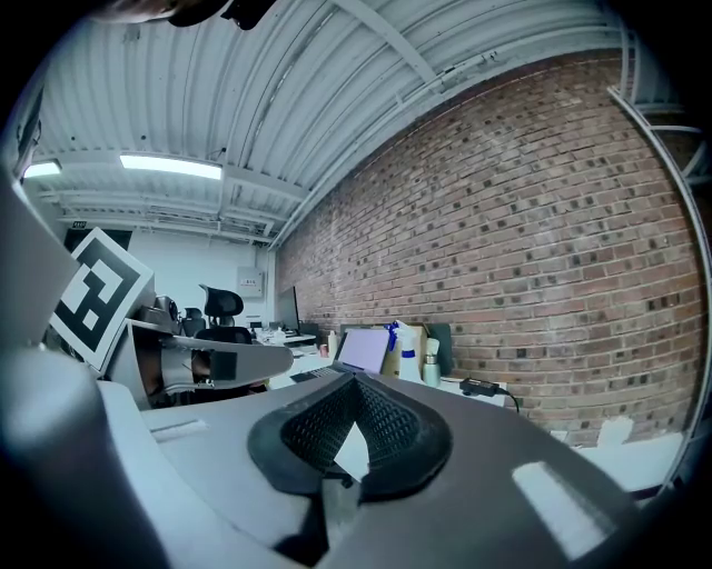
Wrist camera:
How do the spot at (475,317) and the bottle seen at (408,352) compare, which is closer to the camera? Answer: bottle seen at (408,352)
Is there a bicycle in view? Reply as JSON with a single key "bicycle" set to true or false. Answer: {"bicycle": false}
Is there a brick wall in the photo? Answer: Yes, a brick wall fills much of the right side.
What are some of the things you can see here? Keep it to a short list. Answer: Office chair, monitor, spray bottle, black-and-white square marker, ceiling lights, gripper
In this picture, how far from the camera is the spot at (261,211), in centimeters? Answer: 221.7
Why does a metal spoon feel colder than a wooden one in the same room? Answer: Metal conducts heat away from your hand faster than wood does, so it feels colder even at the same temperature.
